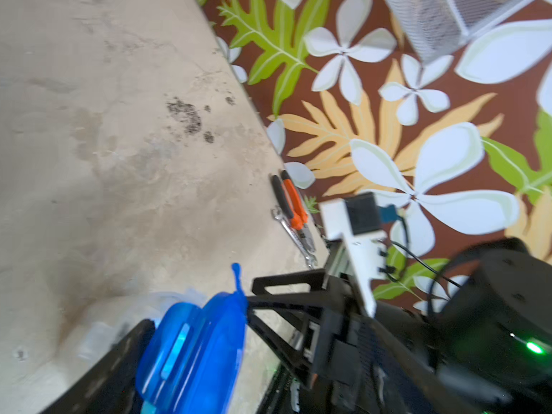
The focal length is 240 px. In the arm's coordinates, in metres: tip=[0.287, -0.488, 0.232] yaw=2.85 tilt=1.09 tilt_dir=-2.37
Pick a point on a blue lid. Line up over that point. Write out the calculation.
Blue lid: pixel (185, 379)
Where the gripper would land: (112, 320)
Gap right in the image ≈ -0.028 m, ignoring height (the point only appears right of the landing spot because of the viewpoint)
Gap up in the image ≈ -0.011 m
Image right, in the arm's axes = (cos(yaw), sin(yaw)) = (cos(2.85), sin(2.85)) = (-0.958, 0.287)
Image up, in the arm's axes = (-sin(yaw), cos(yaw)) = (-0.287, -0.958)
Move = gap right × image right + gap up × image up = -0.028 × (-0.958, 0.287) + (-0.011) × (-0.287, -0.958) = (0.030, 0.003) m
Target = tip + move = (0.287, -0.488) + (0.030, 0.003) = (0.317, -0.485) m
Length of the move = √(0.030² + 0.003²) = 0.030 m
Lined up before moving (within 0.02 m)? 0.030 ≥ 0.02, so no
